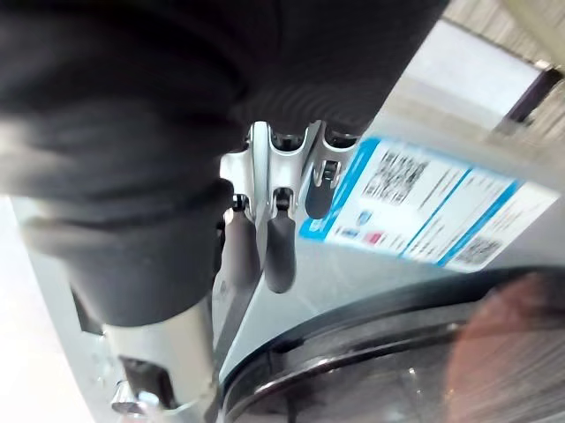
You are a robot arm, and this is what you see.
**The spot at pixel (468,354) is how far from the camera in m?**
0.132

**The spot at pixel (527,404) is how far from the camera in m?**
0.150

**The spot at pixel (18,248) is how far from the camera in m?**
0.157

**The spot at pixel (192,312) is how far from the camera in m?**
0.066

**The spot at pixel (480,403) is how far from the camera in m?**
0.157

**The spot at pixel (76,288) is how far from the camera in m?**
0.058

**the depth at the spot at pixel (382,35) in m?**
0.055

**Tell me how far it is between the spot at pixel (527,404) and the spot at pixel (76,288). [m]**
0.230

